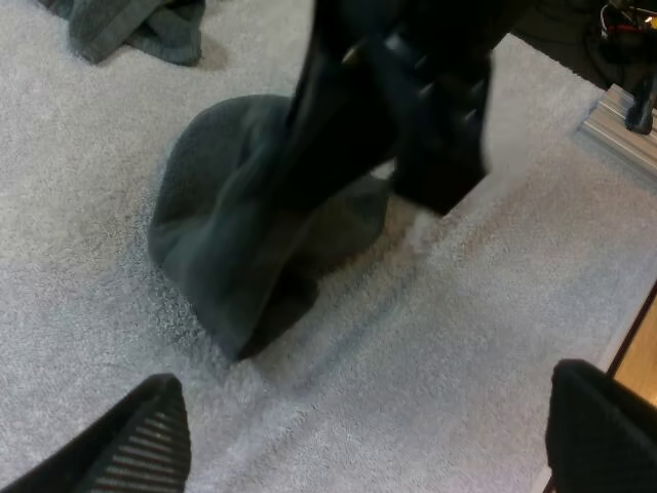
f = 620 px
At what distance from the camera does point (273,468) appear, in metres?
0.363
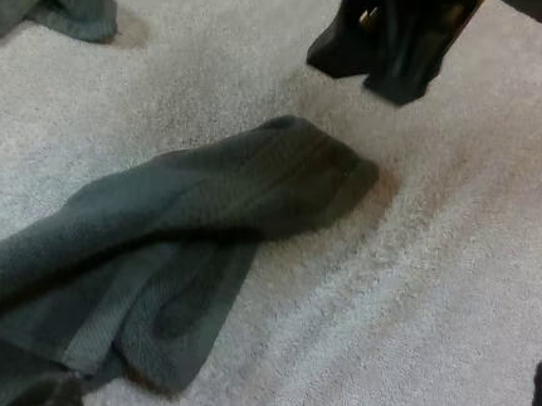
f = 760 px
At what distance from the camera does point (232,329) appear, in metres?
0.425
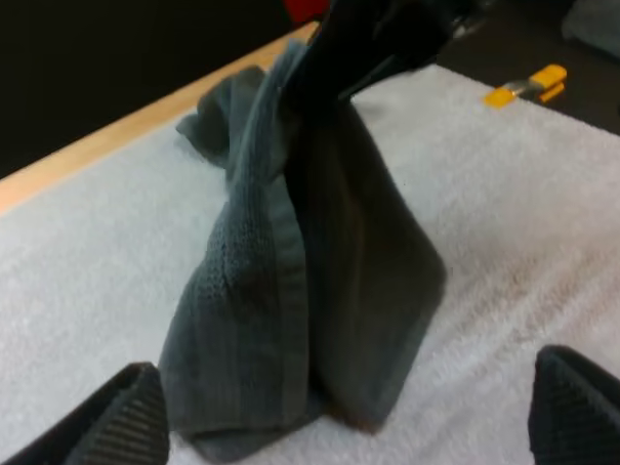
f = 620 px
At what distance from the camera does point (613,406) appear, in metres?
0.077
